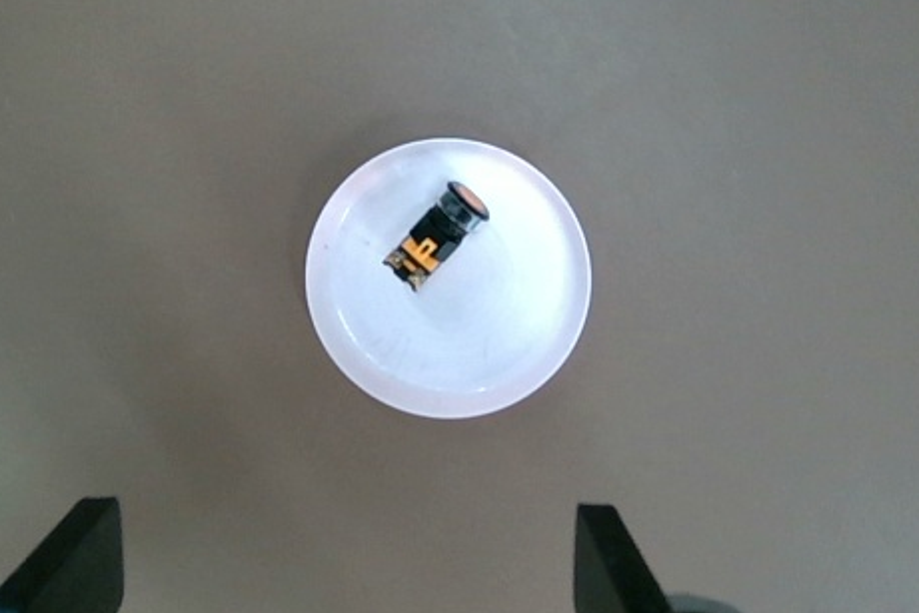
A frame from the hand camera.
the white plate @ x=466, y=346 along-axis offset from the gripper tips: 34.8 cm
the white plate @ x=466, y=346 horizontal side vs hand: right
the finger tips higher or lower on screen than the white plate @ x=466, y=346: lower
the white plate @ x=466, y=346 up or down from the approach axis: down
